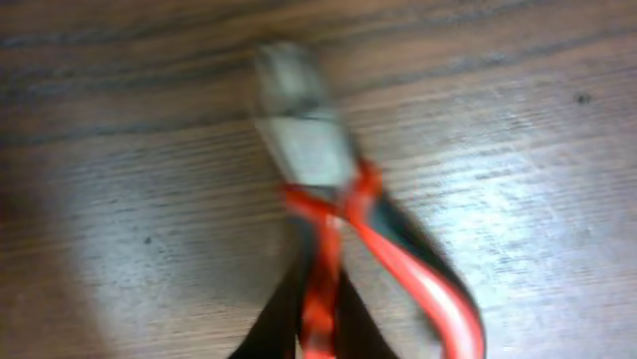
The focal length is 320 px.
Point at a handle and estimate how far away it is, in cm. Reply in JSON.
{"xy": [423, 274], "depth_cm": 9.1}
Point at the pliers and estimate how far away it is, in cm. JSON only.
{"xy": [315, 312], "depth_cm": 9.0}
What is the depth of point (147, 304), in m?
0.099
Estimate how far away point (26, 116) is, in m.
0.074
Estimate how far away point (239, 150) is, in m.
0.077
